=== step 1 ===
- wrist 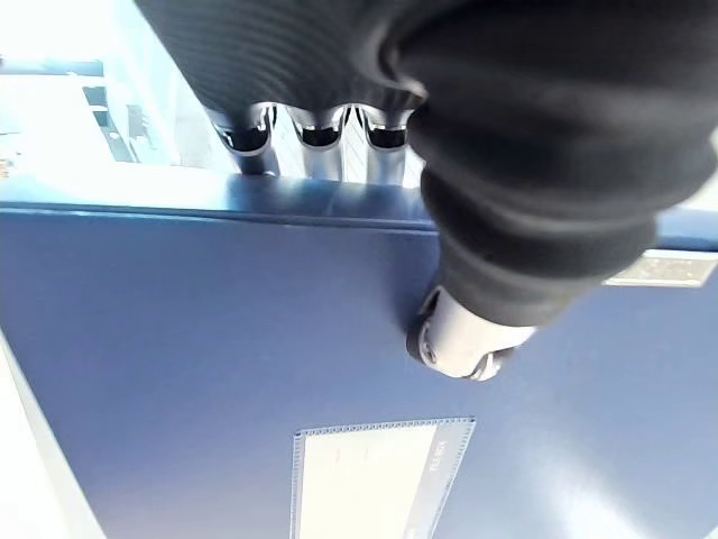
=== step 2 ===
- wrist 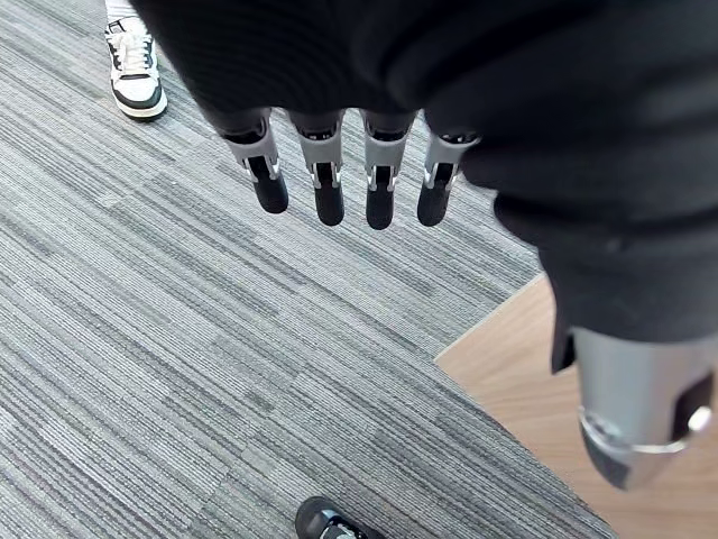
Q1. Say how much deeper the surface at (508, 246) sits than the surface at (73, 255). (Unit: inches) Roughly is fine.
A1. 7 in

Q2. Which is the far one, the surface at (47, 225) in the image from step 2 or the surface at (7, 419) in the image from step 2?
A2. the surface at (47, 225) in the image from step 2

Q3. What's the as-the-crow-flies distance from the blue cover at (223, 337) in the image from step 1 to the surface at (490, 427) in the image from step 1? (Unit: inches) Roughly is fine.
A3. 5 in

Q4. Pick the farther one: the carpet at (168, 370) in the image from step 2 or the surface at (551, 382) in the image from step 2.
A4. the carpet at (168, 370) in the image from step 2

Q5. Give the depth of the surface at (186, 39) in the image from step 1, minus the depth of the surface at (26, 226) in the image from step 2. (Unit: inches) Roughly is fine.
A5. -21 in

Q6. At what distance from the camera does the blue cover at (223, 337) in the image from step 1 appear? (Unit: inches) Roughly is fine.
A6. 5 in

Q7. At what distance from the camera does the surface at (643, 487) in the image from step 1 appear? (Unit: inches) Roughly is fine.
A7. 8 in

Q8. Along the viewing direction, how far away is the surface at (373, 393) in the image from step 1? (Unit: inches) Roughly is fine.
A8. 5 in

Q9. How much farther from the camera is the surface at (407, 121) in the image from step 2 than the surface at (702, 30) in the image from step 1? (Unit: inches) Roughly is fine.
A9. 3 in

